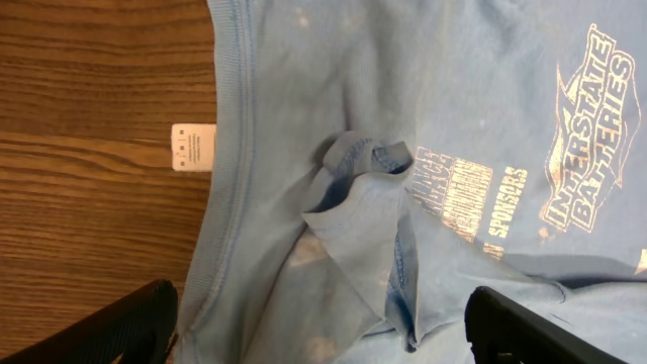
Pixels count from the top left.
Q: left or right of the gripper, the T-shirt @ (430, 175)?
A: right
Q: Along the gripper's pointing direction, would the T-shirt lie beyond a 8 centimetres advance? Answer yes or no.
A: yes
